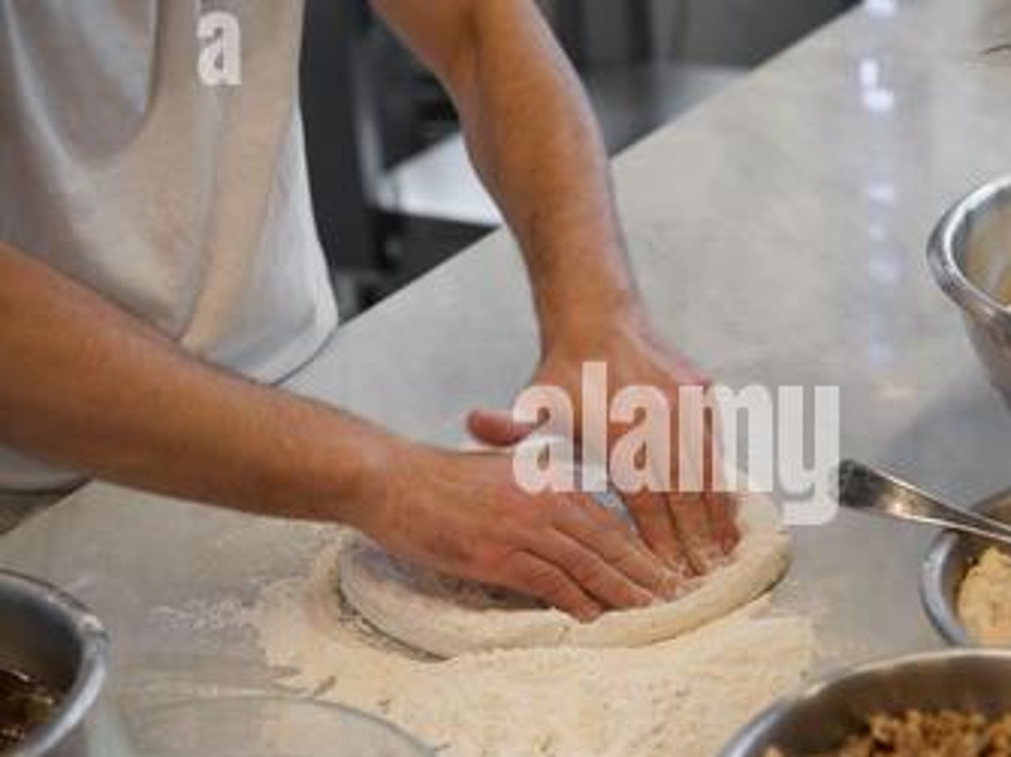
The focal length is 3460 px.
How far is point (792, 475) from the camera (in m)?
2.029
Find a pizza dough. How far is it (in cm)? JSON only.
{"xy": [532, 622], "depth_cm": 185.2}
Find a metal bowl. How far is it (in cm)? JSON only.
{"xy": [934, 695], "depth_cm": 163.2}
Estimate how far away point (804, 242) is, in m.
2.323
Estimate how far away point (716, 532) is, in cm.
193.0
